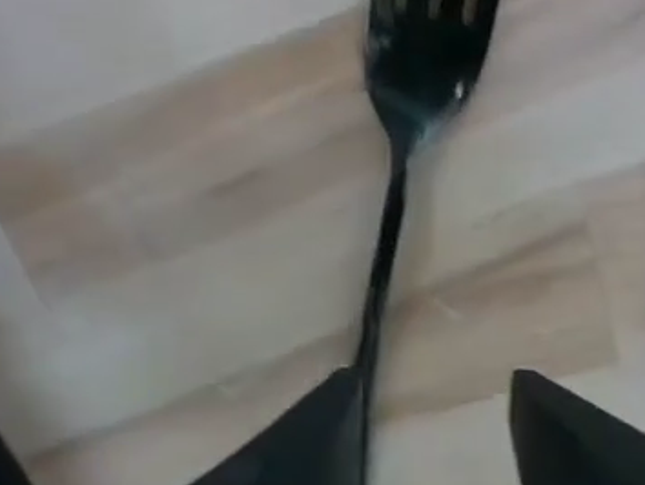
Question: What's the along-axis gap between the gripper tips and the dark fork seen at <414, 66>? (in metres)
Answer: 0.025

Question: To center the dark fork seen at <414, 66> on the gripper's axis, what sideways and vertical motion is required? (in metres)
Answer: left 0.004 / up 0.057

